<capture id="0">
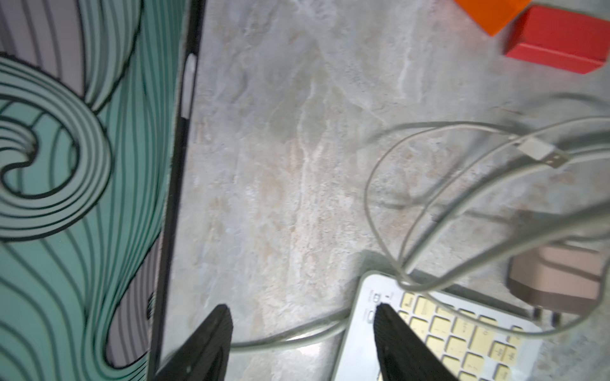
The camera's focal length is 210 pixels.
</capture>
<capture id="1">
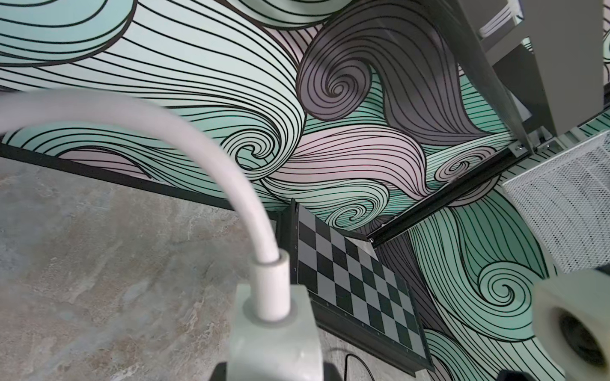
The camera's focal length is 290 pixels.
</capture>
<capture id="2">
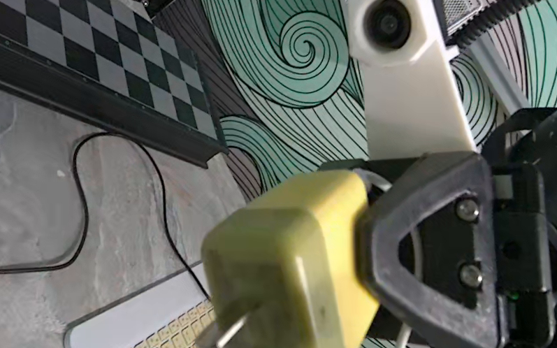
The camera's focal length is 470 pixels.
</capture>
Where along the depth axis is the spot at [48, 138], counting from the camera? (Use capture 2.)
18.1 in
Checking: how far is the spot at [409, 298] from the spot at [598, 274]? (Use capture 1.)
21.3 in
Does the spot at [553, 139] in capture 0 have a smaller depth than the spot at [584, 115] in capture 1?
yes
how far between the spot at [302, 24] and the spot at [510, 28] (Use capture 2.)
12.4 in
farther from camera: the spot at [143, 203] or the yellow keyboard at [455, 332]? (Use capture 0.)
the spot at [143, 203]
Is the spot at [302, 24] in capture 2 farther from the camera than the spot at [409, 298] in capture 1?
yes
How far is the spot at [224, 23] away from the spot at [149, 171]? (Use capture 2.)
12.9 in
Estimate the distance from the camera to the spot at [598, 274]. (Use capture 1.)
5.0 in
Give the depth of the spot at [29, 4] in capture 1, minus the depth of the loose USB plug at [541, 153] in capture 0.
1.9 in
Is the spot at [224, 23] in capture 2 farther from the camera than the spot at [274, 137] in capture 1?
yes
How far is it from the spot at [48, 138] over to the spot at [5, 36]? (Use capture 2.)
3.7 in
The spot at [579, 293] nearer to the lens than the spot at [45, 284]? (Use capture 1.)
yes
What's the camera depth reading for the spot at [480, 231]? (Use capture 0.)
7.4 in
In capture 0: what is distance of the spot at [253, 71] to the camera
8.5 in
